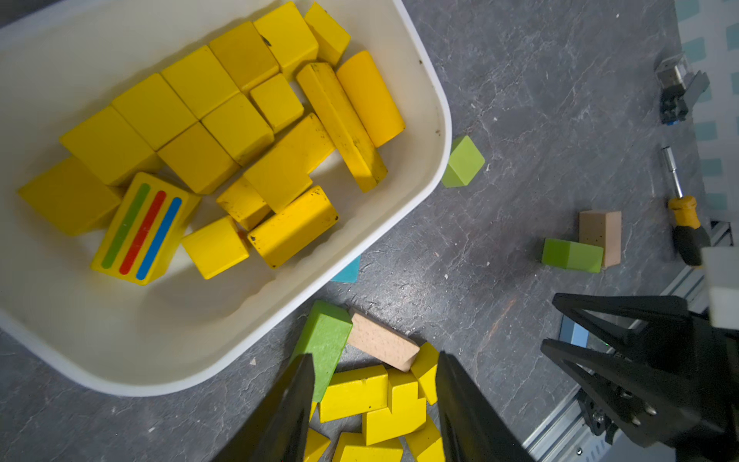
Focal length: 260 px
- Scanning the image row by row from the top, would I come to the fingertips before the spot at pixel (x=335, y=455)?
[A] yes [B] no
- [A] yes
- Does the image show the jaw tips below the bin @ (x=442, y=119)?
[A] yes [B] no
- [A] yes
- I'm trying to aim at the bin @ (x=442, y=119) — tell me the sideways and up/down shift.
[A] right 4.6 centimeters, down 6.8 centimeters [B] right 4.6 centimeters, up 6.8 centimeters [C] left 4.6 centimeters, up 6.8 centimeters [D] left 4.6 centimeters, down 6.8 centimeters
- [B] right 4.6 centimeters, up 6.8 centimeters
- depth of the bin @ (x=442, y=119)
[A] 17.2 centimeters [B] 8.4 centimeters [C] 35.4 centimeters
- [A] 17.2 centimeters
